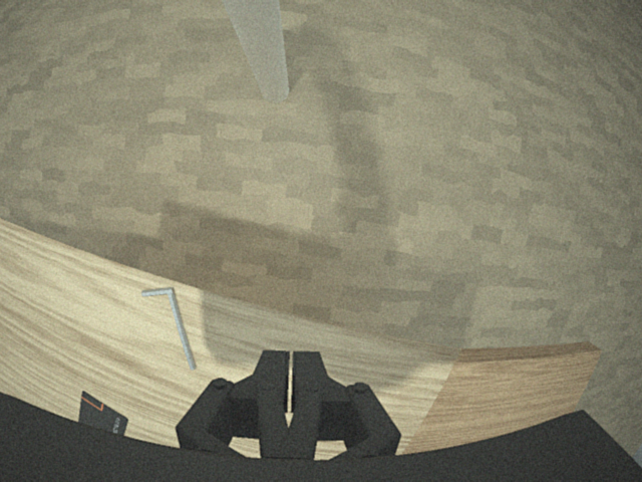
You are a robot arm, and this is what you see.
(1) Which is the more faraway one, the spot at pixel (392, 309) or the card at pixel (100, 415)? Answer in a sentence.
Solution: As for the spot at pixel (392, 309) and the card at pixel (100, 415), the farther away is the spot at pixel (392, 309).
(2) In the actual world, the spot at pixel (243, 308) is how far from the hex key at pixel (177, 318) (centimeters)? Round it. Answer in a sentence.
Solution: The actual distance between the spot at pixel (243, 308) and the hex key at pixel (177, 318) is close to 5 cm.
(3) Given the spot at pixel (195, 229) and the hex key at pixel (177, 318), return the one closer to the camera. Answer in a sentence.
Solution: Between the spot at pixel (195, 229) and the hex key at pixel (177, 318), the one closer to the camera is the hex key at pixel (177, 318).
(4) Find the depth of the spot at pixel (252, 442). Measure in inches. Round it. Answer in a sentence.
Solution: The estimated depth of the spot at pixel (252, 442) from the camera is 9 in.
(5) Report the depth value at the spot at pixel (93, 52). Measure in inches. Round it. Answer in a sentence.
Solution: The distance from the camera to the spot at pixel (93, 52) is 34 in.
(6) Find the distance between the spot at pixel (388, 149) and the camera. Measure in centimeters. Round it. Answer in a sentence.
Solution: From the viewpoint of this photo, the spot at pixel (388, 149) is 102 cm away.
